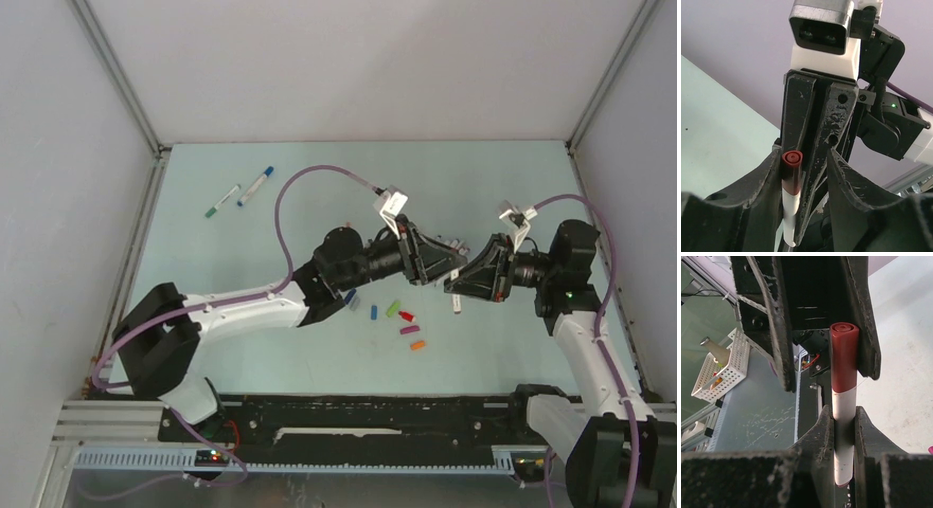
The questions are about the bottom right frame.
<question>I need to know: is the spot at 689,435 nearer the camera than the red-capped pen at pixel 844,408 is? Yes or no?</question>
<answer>no</answer>
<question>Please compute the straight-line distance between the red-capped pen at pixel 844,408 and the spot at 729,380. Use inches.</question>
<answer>About 33.2 inches, straight-line.</answer>
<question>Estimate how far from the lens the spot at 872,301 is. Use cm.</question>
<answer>The camera is 63.3 centimetres from the spot at 872,301.</answer>
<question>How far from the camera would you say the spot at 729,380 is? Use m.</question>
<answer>Looks like 0.899 metres.</answer>
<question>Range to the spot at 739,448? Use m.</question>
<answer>Estimated at 0.661 metres.</answer>
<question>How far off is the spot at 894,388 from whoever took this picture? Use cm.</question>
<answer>Approximately 41.8 centimetres.</answer>
